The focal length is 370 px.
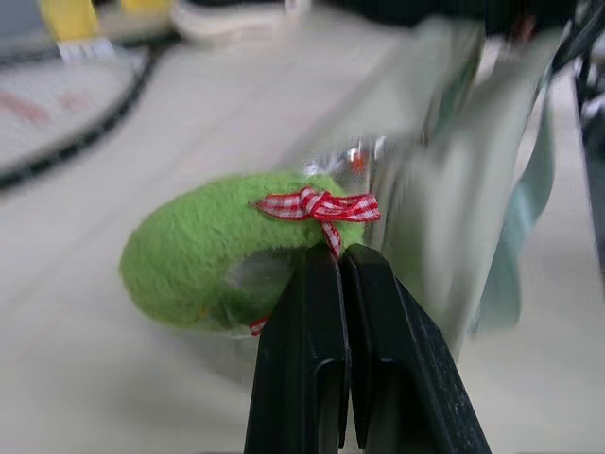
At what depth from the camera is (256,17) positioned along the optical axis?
0.561 metres

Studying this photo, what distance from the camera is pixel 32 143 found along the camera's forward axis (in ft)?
1.156

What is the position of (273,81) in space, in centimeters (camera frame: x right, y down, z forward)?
(-3.9, -19.0, 47.7)

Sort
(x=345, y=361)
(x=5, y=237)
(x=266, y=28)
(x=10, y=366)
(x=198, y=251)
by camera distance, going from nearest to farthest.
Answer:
(x=345, y=361), (x=198, y=251), (x=10, y=366), (x=5, y=237), (x=266, y=28)

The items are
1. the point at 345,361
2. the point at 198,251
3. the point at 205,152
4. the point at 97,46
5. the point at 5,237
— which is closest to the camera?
the point at 345,361

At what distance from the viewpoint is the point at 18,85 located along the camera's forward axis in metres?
0.425

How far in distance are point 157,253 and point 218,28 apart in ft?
1.724

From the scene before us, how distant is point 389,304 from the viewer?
0.227 ft

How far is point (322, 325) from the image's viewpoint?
0.211 feet

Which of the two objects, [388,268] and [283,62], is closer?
[388,268]

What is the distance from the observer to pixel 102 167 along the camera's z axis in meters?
0.340

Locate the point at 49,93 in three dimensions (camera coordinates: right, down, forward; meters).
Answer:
(-0.290, -0.155, 0.417)

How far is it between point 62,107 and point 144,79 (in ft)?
0.311

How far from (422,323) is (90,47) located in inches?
22.37

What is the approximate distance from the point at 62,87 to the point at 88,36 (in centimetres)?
14.7

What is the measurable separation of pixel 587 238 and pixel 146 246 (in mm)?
354

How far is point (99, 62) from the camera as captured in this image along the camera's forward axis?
1.559 ft

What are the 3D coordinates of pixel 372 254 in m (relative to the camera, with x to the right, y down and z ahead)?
(0.015, 0.006, 0.083)

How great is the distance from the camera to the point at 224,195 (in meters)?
0.100

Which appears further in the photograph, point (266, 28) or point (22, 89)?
point (266, 28)

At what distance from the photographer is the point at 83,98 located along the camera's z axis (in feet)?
1.350

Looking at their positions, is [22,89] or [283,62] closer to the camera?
[22,89]

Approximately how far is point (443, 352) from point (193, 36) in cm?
57.5
